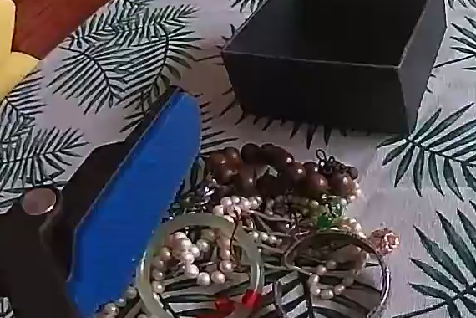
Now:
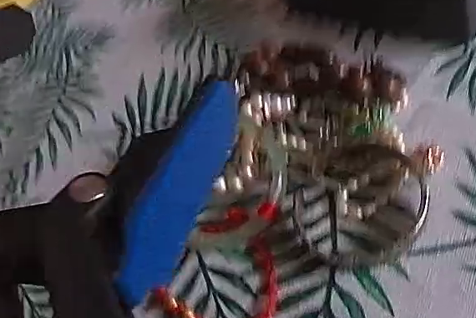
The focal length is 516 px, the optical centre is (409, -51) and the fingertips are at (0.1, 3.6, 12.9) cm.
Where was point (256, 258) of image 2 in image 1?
out of view
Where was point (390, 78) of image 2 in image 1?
[342, 172]
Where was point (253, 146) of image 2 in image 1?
[229, 243]
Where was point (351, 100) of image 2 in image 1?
[311, 196]
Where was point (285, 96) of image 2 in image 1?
[251, 197]
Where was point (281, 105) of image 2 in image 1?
[249, 204]
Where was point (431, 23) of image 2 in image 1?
[374, 118]
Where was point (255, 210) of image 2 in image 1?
[239, 299]
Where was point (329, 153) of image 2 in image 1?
[297, 244]
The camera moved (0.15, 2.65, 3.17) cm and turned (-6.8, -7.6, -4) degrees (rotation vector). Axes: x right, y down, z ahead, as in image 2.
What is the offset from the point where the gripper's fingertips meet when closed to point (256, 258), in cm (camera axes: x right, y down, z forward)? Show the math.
Same point in image 1: out of view, so can't triangulate
Depth by eye ≈ 18.8 cm
Right of the camera ≈ -6.7 cm
Down from the camera ≈ 13.4 cm
Offset = (right, down, depth) - fingertips = (-6.7, 13.4, 18.8) - (0.1, 3.6, 12.9) = (-6.8, 9.8, 5.9) cm
Is that point where the fingertips would close? no
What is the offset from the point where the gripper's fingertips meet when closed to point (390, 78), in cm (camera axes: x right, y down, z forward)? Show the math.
Same point in image 1: (342, 172)
Lens distortion: too large to triangulate
Depth by eye ≈ 25.9 cm
Right of the camera = (x - centre x) · depth / focal length = (390 - 409) · 25.9 / 516 = -1.0 cm
Down from the camera = (y - centre y) · depth / focal length = (78 - (-51)) · 25.9 / 516 = 6.5 cm
Offset = (right, down, depth) - fingertips = (-1.0, 6.5, 25.9) - (0.1, 3.6, 12.9) = (-1.1, 2.9, 13.0) cm
Is that point where the fingertips would close? no
